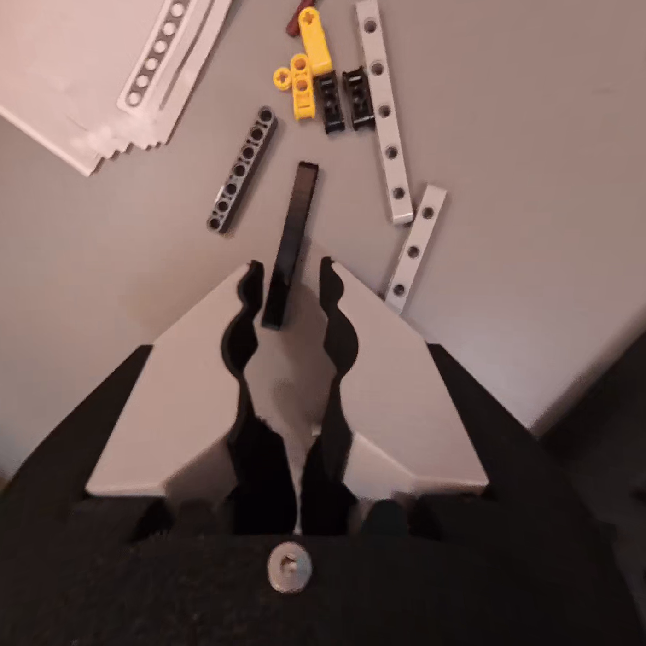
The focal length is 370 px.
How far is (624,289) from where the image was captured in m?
0.156

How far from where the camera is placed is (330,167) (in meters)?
0.155

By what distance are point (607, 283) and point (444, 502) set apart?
137 millimetres

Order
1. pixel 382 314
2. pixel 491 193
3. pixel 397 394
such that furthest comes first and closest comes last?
1. pixel 491 193
2. pixel 382 314
3. pixel 397 394

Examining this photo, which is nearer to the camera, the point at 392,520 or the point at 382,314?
the point at 392,520

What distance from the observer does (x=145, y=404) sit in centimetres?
7.6

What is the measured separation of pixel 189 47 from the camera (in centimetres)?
14.8

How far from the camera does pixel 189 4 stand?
0.145 m

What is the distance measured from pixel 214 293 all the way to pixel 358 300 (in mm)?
44

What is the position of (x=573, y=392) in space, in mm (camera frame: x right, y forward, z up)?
(102, 163, -28)

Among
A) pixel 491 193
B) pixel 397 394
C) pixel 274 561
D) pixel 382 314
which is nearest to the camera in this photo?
pixel 274 561

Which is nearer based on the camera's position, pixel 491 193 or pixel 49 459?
pixel 49 459

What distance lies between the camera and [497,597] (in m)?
0.050

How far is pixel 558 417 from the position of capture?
164 millimetres

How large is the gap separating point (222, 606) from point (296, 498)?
13.6 centimetres

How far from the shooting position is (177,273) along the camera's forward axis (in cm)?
16.3

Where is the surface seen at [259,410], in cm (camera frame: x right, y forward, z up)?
(-3.0, 17.0, -4.0)

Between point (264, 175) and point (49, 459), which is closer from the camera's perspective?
point (49, 459)

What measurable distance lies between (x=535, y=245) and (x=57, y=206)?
0.210 metres

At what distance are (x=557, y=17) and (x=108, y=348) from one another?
23.1cm

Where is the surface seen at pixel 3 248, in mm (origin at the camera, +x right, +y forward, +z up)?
(-153, 165, 36)

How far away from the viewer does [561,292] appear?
0.516 feet
